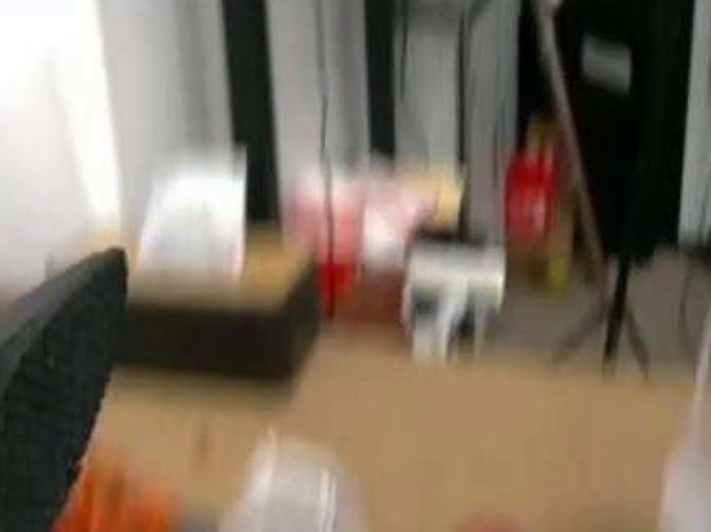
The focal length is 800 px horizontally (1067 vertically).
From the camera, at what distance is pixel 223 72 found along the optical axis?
3.215 feet

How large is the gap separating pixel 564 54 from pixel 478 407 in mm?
2019

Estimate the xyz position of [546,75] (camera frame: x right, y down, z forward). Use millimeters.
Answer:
(635, -472, 2610)

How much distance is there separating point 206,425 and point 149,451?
2.01 inches

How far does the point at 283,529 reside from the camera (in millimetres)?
453

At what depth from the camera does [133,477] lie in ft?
2.111

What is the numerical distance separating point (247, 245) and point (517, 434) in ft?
0.961

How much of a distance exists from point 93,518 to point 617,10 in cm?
219.7

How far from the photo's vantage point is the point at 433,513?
59.0 cm

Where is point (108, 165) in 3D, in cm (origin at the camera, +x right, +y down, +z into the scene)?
(-24.9, -7.6, 81.1)

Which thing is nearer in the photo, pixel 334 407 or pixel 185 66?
pixel 334 407

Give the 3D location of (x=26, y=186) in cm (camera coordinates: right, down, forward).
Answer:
(-32.3, -5.8, 79.2)

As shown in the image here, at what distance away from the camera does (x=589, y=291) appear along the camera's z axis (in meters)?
2.500

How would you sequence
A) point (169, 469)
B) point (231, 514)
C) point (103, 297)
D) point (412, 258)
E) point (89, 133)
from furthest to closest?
point (412, 258), point (89, 133), point (169, 469), point (231, 514), point (103, 297)

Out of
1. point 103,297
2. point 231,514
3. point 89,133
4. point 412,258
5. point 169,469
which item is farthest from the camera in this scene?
point 412,258

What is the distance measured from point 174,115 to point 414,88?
37.14 inches

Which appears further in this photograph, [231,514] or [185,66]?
[185,66]

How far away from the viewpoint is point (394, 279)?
1.125m

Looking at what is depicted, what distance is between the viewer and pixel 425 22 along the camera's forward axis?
171.9 cm

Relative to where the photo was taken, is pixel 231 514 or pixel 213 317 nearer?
pixel 231 514

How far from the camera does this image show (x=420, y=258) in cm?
121.4

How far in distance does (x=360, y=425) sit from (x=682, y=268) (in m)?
2.125

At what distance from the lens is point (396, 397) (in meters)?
0.709
